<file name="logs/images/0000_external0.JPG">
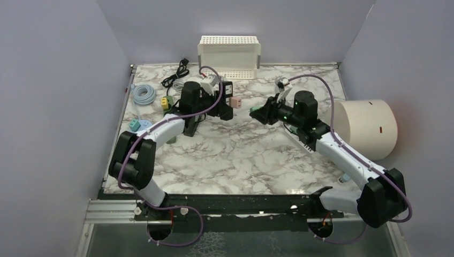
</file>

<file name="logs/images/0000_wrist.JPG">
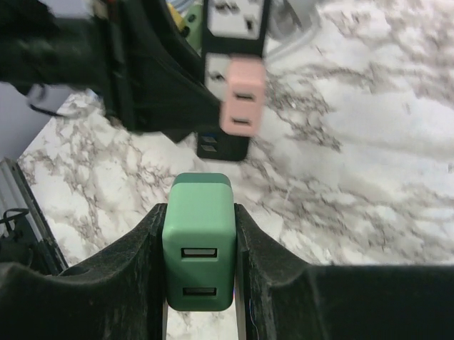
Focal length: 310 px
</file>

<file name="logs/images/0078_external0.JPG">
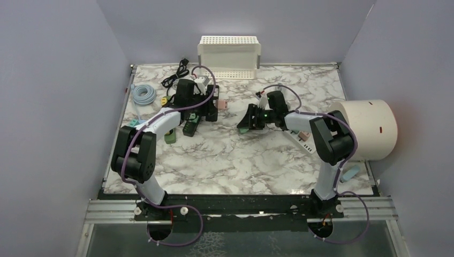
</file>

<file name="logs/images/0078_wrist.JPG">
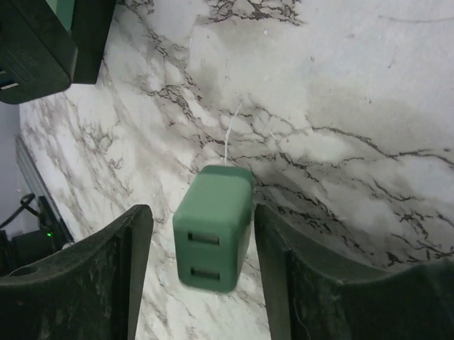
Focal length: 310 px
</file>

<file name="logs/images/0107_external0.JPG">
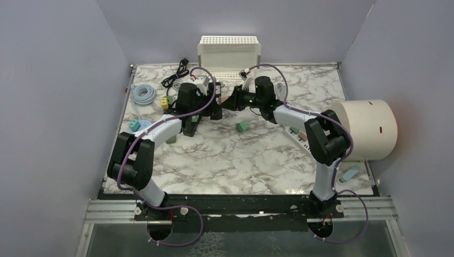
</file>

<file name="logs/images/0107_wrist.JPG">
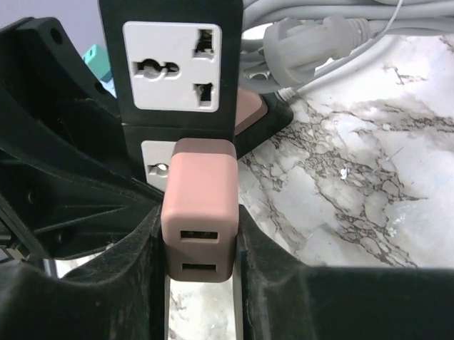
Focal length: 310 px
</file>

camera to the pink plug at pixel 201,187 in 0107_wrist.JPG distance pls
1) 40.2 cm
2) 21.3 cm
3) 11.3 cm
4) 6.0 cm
3)
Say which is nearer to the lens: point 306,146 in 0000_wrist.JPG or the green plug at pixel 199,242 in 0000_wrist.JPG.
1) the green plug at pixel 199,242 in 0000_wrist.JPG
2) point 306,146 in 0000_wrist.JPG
1)
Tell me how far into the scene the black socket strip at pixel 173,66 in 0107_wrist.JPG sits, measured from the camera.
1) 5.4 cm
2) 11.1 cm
2)
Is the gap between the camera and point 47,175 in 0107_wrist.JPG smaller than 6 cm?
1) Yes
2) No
2)
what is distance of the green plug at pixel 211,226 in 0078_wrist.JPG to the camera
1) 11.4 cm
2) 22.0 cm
1)
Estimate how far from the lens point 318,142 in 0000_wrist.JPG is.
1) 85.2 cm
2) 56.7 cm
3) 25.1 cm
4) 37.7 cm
4)
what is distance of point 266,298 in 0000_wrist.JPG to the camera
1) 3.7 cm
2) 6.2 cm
2)
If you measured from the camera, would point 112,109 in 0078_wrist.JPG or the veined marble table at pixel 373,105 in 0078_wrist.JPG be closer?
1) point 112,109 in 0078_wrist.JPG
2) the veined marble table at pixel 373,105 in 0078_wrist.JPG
2)
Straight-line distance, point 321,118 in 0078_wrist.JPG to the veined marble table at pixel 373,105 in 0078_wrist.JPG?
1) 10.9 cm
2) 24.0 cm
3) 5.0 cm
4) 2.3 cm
4)
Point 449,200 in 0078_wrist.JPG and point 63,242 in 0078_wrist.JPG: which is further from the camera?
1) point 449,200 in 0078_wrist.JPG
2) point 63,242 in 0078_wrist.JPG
2)
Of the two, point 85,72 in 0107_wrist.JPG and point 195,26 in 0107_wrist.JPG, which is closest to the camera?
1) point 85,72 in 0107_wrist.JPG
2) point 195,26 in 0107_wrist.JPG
2)
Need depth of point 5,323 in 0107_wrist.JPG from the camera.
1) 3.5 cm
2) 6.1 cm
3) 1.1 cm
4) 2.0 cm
1)
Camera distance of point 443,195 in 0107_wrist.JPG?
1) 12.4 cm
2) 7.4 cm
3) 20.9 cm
3)
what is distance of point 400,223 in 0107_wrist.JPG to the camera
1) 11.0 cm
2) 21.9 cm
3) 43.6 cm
2)
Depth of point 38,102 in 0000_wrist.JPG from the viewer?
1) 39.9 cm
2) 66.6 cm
2)
